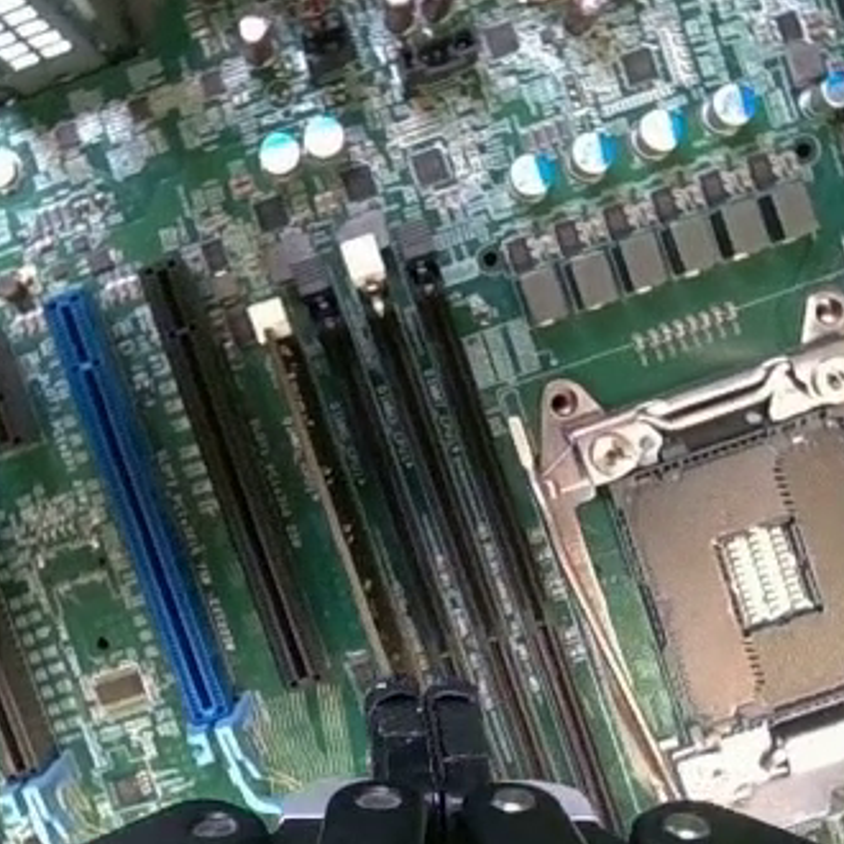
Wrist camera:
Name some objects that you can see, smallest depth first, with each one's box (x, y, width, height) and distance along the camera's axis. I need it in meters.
cylindrical capacitor: [238, 13, 38, 56], 0.192 m
cylindrical capacitor: [701, 82, 59, 54], 0.193 m
cylindrical capacitor: [632, 107, 53, 54], 0.194 m
cylindrical capacitor: [570, 130, 49, 54], 0.195 m
black PCIe slot: [141, 258, 184, 430], 0.200 m
black PCIe slot: [363, 292, 189, 486], 0.201 m
blue PCIe slot: [43, 289, 192, 440], 0.201 m
black PCIe slot: [404, 256, 215, 565], 0.205 m

